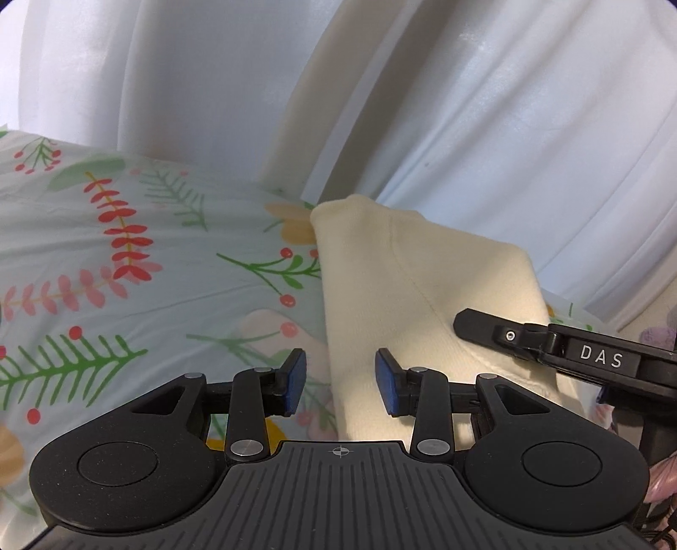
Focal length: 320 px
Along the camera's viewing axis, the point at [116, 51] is 19.9 cm out.
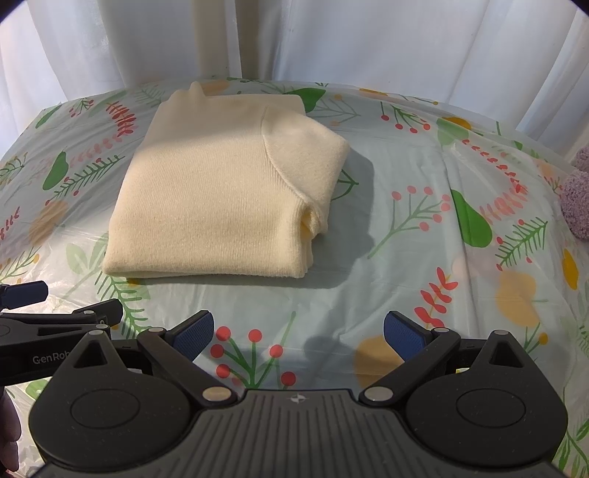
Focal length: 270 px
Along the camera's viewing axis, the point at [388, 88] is 44.1 cm out.
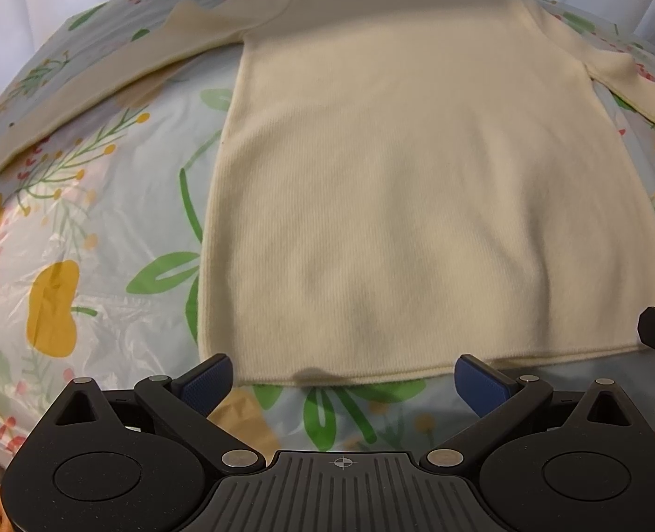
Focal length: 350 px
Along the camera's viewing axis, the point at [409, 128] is 24.1 cm out.
